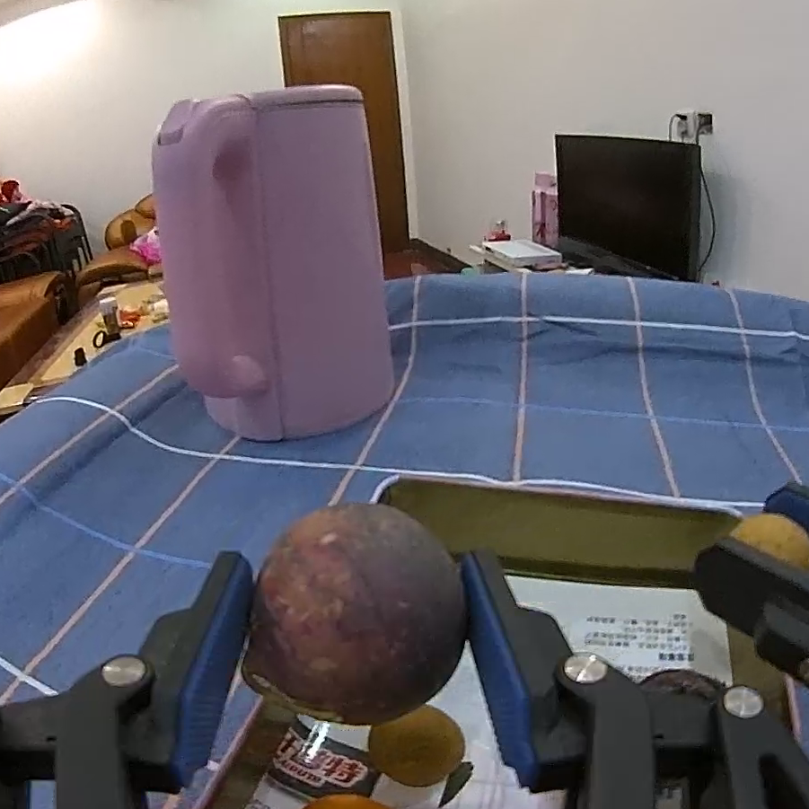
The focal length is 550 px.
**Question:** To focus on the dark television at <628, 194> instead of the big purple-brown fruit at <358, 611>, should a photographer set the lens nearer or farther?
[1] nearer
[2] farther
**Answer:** 2

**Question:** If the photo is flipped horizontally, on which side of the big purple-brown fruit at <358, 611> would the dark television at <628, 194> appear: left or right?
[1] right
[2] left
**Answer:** 2

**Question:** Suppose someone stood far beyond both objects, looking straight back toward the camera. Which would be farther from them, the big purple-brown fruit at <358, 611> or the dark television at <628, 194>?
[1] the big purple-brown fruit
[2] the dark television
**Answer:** 1

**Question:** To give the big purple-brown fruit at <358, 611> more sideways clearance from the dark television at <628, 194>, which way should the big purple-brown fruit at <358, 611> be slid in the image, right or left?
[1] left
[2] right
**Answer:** 1

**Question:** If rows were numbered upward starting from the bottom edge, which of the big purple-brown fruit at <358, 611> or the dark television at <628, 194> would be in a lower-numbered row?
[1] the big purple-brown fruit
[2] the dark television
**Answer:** 1

